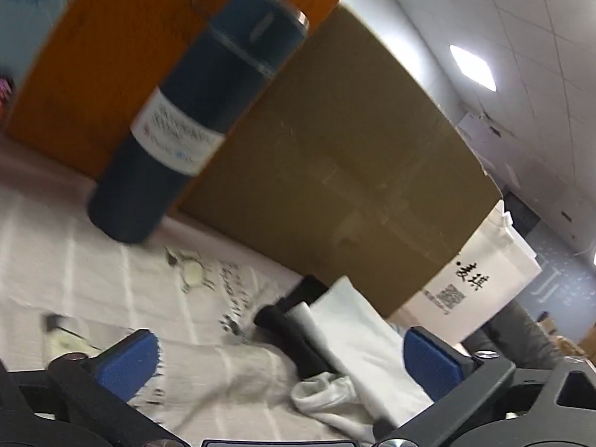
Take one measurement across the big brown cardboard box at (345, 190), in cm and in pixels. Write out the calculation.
Actual size ≈ 27.0 cm
Opposite edges: (285, 265), (425, 93)
Size in the image = √((425 − 285)² + (265 − 93)²) = 222 px
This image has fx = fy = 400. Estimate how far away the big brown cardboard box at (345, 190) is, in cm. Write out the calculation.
Distance = focal length × actual size / size in the image = 400 × 27.0 / 222 = 48.6 cm
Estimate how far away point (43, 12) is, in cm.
20.0
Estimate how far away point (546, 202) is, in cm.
507.8
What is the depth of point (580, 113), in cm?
278.1
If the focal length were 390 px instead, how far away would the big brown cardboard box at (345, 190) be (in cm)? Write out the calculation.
Distance = focal length × actual size / size in the image = 390 × 27.0 / 222 = 47.4 cm
